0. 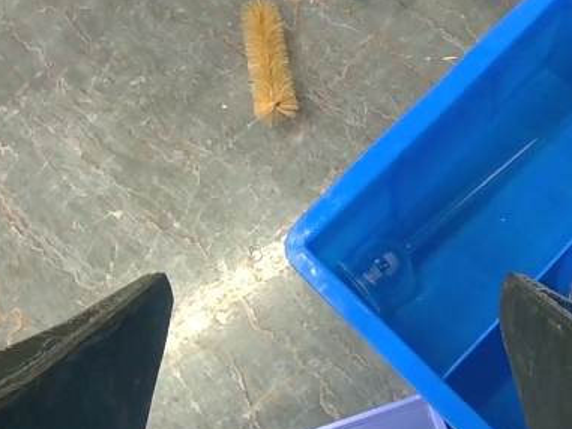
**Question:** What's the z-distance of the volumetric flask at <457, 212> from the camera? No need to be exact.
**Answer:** 33 cm

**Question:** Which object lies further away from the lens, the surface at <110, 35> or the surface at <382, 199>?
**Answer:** The surface at <110, 35>

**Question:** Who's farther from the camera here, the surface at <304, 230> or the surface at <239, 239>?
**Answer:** The surface at <239, 239>

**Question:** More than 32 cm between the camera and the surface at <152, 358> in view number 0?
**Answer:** No

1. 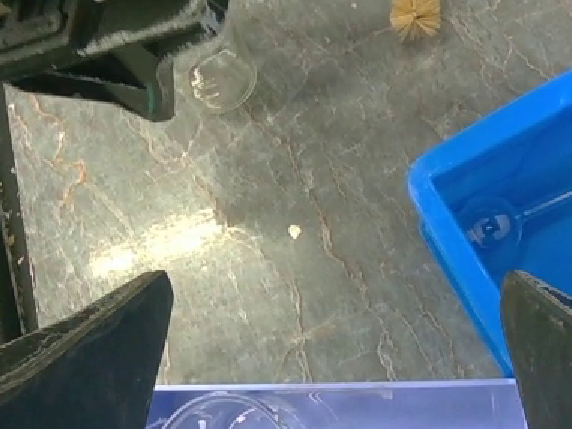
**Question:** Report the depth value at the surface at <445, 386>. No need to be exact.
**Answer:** 21 cm

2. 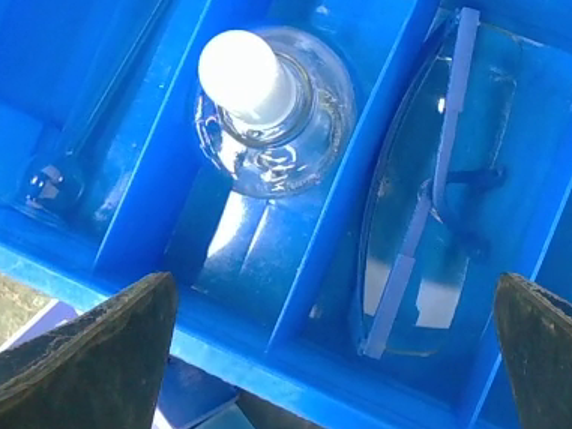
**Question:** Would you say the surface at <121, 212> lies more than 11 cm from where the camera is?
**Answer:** Yes

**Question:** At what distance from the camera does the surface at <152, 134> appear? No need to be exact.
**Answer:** 25 cm

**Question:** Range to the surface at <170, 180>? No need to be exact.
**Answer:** 28 cm

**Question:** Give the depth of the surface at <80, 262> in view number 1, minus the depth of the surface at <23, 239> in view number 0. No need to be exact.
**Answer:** -6 cm

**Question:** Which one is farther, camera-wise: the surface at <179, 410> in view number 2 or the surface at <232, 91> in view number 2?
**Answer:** The surface at <179, 410> in view number 2

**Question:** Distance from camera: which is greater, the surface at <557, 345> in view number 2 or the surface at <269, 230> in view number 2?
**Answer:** The surface at <269, 230> in view number 2

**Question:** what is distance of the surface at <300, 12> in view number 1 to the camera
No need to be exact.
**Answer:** 34 cm

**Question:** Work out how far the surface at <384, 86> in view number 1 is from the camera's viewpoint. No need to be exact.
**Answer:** 32 cm

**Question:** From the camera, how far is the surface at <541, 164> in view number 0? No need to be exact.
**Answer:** 32 cm

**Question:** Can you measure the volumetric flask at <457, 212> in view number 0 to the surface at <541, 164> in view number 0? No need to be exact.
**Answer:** 6 cm

